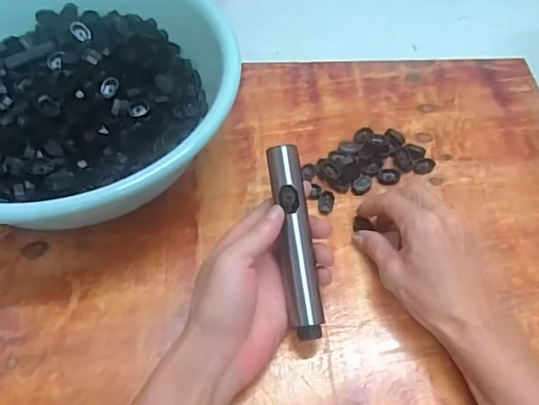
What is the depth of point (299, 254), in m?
0.381
